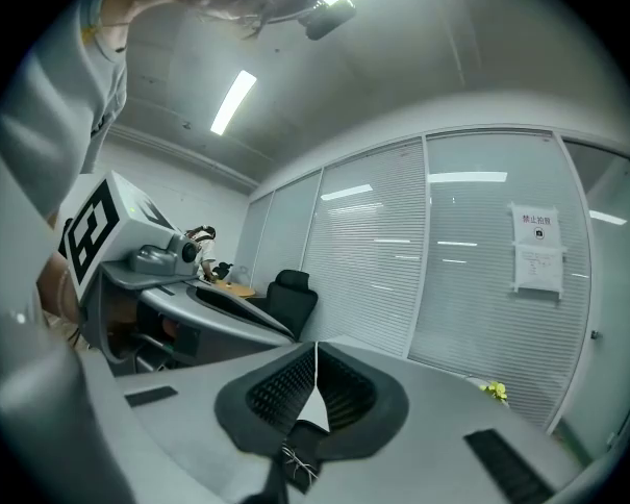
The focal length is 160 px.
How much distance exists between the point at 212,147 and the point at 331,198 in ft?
9.613

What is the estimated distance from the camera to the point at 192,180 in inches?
98.72

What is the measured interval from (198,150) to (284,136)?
1.707 metres

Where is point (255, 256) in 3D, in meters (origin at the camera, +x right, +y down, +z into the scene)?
(-0.903, 0.066, 2.315)

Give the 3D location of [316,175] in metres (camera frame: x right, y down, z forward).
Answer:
(0.009, -0.912, 1.781)

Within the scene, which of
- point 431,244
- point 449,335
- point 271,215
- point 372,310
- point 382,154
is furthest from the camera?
point 271,215

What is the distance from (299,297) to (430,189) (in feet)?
4.159

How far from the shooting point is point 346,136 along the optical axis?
1.588m

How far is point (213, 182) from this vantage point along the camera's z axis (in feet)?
9.151

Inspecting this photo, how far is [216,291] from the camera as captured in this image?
0.417 ft

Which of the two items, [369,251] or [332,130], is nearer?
[369,251]

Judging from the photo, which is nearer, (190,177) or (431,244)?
(431,244)

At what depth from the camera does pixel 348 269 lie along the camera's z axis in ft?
3.828

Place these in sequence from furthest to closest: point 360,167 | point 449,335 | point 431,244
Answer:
1. point 360,167
2. point 431,244
3. point 449,335

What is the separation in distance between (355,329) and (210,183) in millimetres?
3532

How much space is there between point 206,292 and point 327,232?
4.336 feet

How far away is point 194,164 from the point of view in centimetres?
250.9

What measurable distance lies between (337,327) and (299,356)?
1.131 metres

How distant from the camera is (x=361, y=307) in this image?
1.008 meters

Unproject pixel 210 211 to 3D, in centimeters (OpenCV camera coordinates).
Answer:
(-203.8, -80.4, 275.1)

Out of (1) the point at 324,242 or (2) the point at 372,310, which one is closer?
(2) the point at 372,310

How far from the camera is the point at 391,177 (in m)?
1.097

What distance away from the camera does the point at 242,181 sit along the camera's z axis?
2.962 meters
